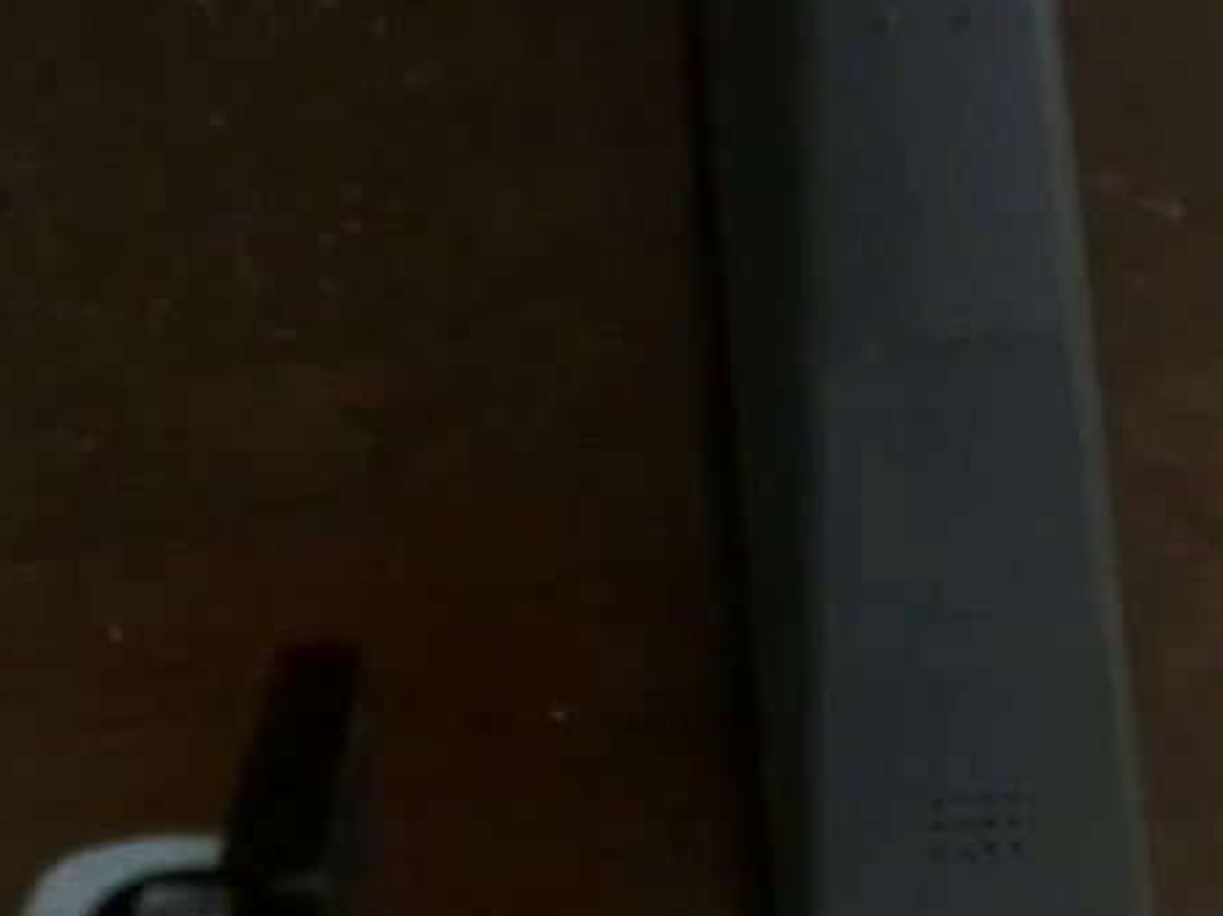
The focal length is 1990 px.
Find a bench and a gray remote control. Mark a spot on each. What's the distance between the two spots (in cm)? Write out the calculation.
Bench: at (273, 172), depth ≈ 24.9 cm
Gray remote control: at (936, 308), depth ≈ 23.5 cm
Difference across the image ≈ 8.2 cm
Depth difference = 24.9 − 23.5 = 1.4 cm
Total distance = √(difference across the image² + depth difference²) = √(8.2² + 1.4²) = 8.3 cm
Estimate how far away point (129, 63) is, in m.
0.249
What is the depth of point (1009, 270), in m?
0.236
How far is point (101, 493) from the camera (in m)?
0.245
